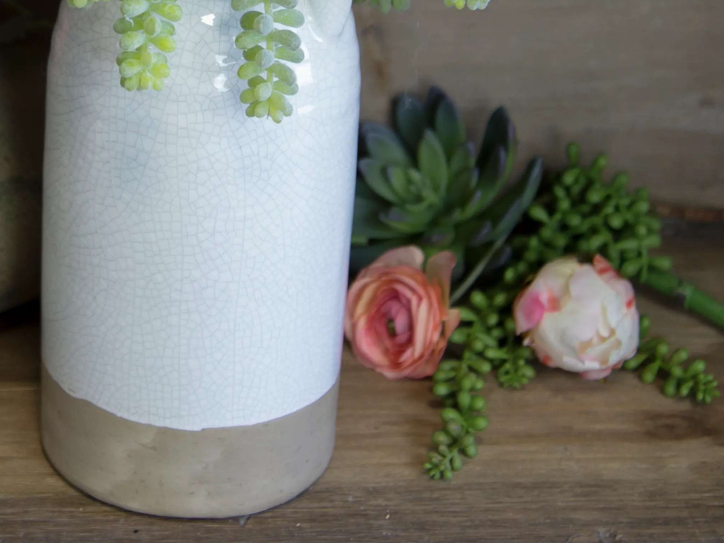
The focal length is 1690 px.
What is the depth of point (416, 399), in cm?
70.0
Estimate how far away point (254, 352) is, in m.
0.619
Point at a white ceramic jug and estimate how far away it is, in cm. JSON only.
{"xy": [202, 231], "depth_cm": 60.2}
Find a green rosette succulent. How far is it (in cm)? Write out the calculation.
Position in the image: (438, 184)
Endpoints: (357, 195), (540, 169)
Size in pixels = sqrt((540 - 357)^2 + (195 - 169)^2) = 185 px
True size ≈ 8.2 cm
Depth = focal length * true size / size in pixels = 1690 * 8.2 / 185 = 74.9 cm
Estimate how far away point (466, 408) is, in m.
0.678
